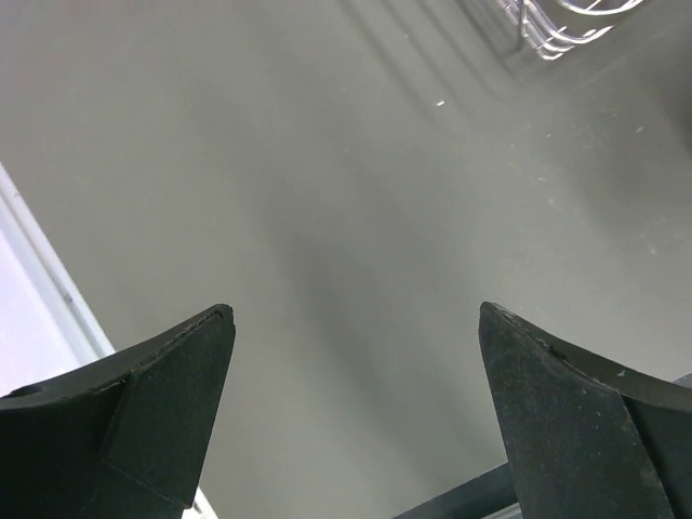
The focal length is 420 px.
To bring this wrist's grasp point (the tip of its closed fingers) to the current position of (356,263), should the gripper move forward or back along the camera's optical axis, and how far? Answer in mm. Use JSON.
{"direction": "forward", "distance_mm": 145}

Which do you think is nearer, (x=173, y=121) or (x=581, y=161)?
(x=581, y=161)

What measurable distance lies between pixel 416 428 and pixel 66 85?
376 mm

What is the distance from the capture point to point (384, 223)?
0.943 ft

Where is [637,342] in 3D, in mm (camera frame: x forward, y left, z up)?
(260, -178, -51)

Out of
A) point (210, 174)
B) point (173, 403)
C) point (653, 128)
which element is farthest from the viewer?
point (210, 174)

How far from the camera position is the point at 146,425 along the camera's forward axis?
0.292ft

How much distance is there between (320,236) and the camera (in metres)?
0.298

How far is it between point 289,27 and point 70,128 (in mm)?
195

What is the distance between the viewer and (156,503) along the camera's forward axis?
3.69 inches

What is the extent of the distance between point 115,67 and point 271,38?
0.424ft

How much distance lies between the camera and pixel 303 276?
0.303m

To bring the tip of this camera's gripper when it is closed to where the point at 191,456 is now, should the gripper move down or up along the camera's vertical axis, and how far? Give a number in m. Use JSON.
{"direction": "down", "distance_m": 0.034}

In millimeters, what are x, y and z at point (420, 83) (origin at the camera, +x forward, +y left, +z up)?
(274, -45, 115)

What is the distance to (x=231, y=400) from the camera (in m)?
0.324

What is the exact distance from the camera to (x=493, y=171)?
10.62 inches

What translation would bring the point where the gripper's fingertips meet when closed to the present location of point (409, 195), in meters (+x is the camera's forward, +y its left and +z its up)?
(0.133, -0.038, 0.062)

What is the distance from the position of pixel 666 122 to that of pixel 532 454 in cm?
23.9

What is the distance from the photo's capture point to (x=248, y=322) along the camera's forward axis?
31.5 cm

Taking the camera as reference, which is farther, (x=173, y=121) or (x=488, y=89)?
(x=173, y=121)

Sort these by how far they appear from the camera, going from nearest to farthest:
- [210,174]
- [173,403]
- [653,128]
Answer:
[173,403]
[653,128]
[210,174]

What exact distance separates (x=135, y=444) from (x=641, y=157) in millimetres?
292

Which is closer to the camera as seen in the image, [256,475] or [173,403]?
[173,403]

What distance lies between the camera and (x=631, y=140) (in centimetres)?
25.1

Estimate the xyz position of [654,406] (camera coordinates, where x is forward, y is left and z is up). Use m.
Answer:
(0.062, -0.045, -0.022)

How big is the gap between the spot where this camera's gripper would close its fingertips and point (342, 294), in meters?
0.149

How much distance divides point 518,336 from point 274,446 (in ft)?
0.859
